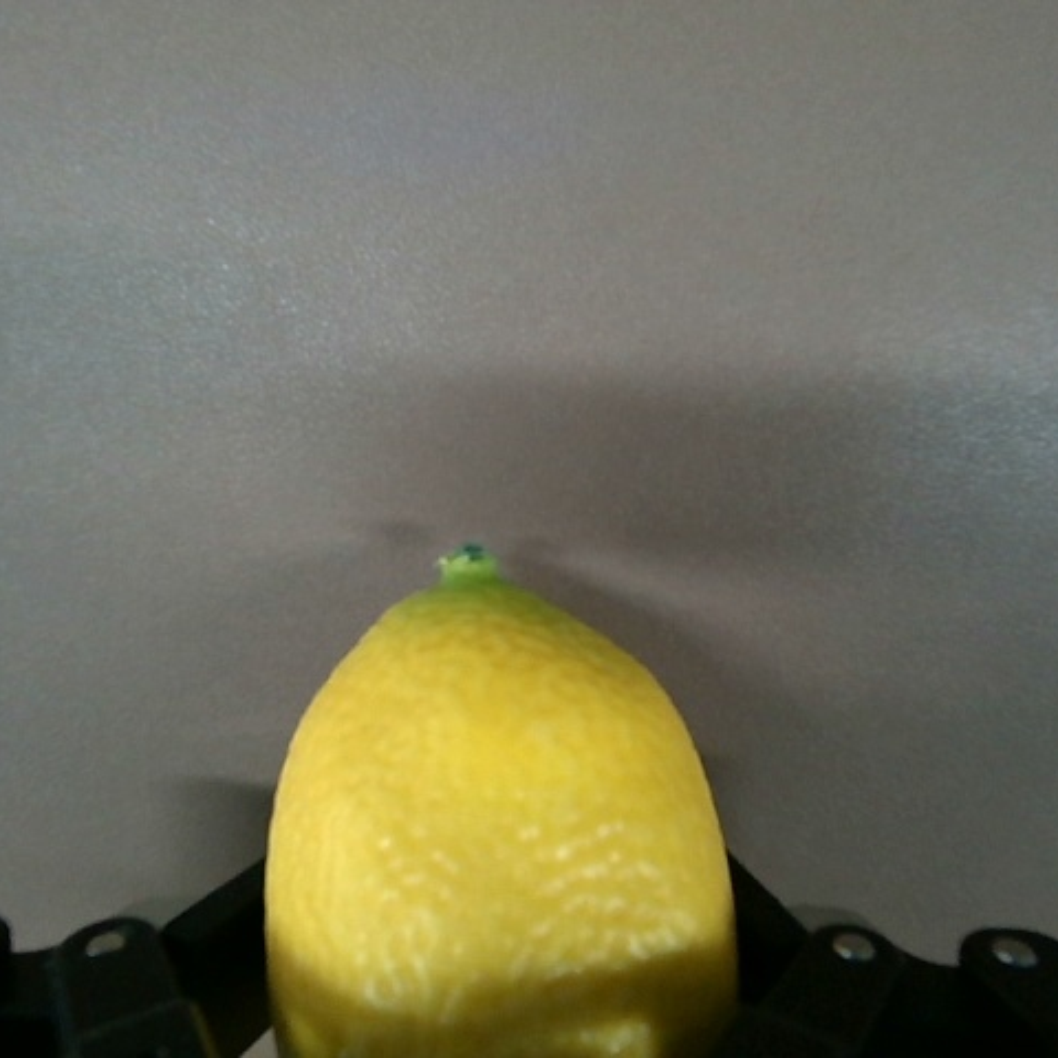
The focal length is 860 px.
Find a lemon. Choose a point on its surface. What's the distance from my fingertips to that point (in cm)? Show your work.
Where the fingertips would meet: at (513, 861), depth ≈ 16.4 cm
Lemon: at (499, 880), depth ≈ 9.6 cm
Ahead = object depth - fingertip depth = 9.6 - 16.4 = -6.8 cm
Right of the fingertips ≈ 0.3 cm
Down from the fingertips ≈ -2.4 cm
Straight-line distance = √(ahead² + right² + down²) = √((-6.8)² + 0.3² + (-2.4)²) = 7.2 cm
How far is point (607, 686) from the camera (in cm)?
11.5
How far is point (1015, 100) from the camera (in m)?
0.14
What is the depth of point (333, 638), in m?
0.15
